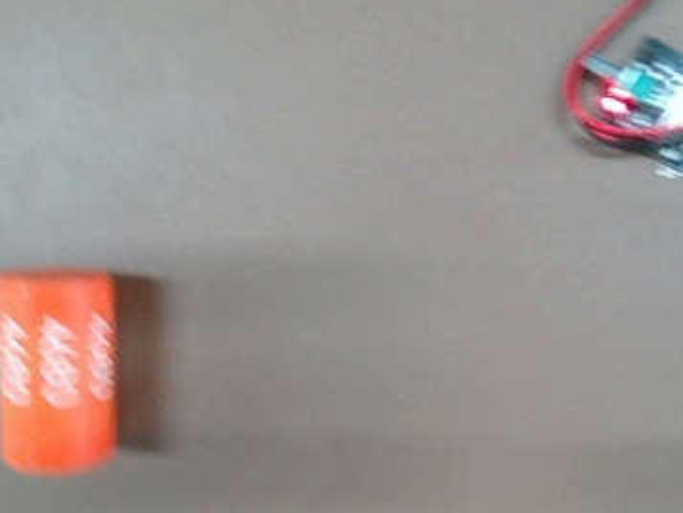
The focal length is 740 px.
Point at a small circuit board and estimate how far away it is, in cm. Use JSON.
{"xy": [662, 89], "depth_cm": 27.4}
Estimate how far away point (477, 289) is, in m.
0.307
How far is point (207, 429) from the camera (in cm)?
33.6
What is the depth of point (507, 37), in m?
0.288
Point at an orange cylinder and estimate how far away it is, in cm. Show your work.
Location: (54, 316)
Endpoints: (54, 270), (57, 473)
Apparent size = sqrt((57 - 54)^2 + (473 - 270)^2) = 203 px
True size ≈ 8.4 cm
Distance = focal length * true size / apparent size = 740 * 8.4 / 203 = 30.6 cm
